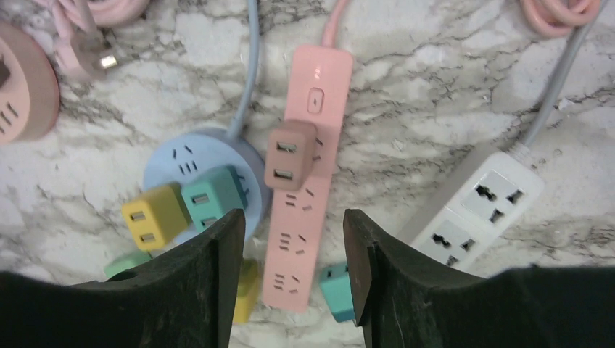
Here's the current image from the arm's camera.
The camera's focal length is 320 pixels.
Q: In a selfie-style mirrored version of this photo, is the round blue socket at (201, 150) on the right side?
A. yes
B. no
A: A
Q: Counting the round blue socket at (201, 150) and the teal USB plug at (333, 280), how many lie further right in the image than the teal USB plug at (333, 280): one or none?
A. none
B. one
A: A
